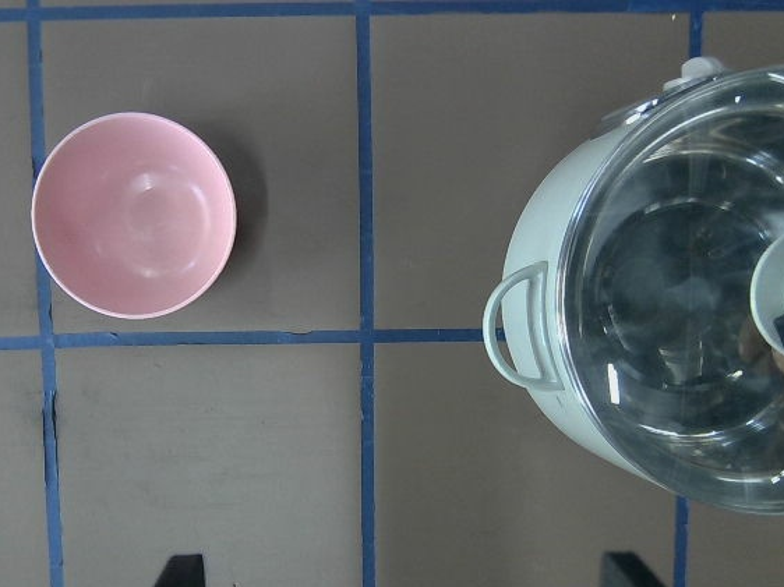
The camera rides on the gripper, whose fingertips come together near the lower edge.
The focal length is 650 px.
What horizontal-and-vertical displacement aligns the gripper with the pink bowl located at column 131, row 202?
(A) 17.0 centimetres to the right and 12.2 centimetres up
(B) 17.0 centimetres to the right and 12.2 centimetres down
(C) 17.0 centimetres to the left and 12.2 centimetres up
(D) 17.0 centimetres to the left and 12.2 centimetres down

C

Checking: how far is the pink bowl from my camera right now?
(A) 46.8 centimetres
(B) 27.6 centimetres

A

